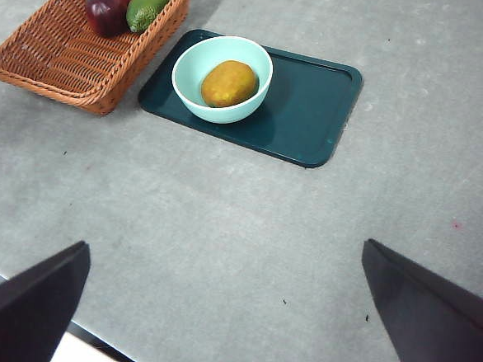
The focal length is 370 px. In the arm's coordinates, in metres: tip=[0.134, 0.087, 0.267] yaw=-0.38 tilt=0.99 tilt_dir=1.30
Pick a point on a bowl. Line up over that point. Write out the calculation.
Bowl: at (194, 64)
Where the gripper would land: (273, 359)
Offset right in the image ~ -0.073 m
Offset up in the image ~ 0.323 m
Image right, in the arm's axes = (cos(yaw), sin(yaw)) = (cos(-0.38), sin(-0.38)) = (0.929, -0.371)
Image up, in the arm's axes = (-sin(yaw), cos(yaw)) = (0.371, 0.929)
Move = offset right * image right + offset up * image up = -0.073 * (0.929, -0.371) + 0.323 * (0.371, 0.929) = (0.052, 0.327) m
Goal = tip + move = (0.134, 0.087) + (0.052, 0.327) = (0.186, 0.414) m
Distance to move = sqrt(0.052**2 + 0.327**2) = 0.331 m
Lined up before the move (within 0.02 m)? 0.331 >= 0.02, so no
